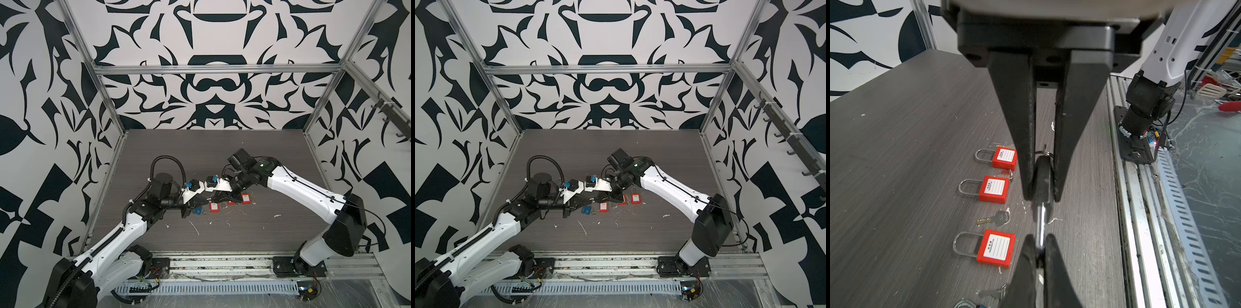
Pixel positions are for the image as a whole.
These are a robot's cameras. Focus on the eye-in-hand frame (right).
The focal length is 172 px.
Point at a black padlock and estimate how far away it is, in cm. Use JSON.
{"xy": [1042, 176], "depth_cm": 9.6}
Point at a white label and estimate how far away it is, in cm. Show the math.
Position in the image: (996, 248)
Opposite edges: (987, 244), (1007, 249)
Size in the image = √((1007 − 987)² + (249 − 244)²) = 21 px
Real size ≈ 3.0 cm
Depth = focal length × real size / size in the image = 172 × 3.0 / 21 = 24.6 cm
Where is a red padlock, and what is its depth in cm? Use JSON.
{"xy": [985, 260], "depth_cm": 23.0}
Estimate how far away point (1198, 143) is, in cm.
45.5
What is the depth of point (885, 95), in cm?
47.1
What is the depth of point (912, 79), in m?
0.540
